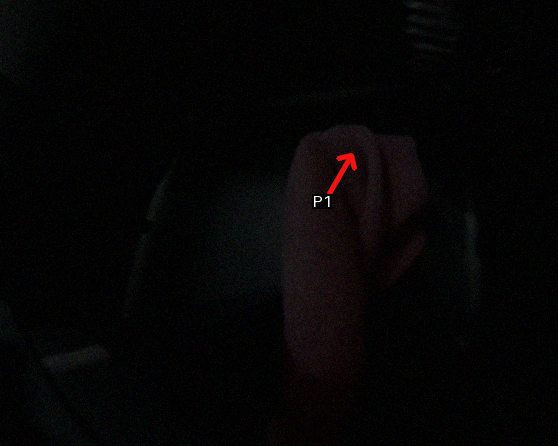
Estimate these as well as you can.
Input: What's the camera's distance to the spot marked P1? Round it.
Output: approx. 0.07m
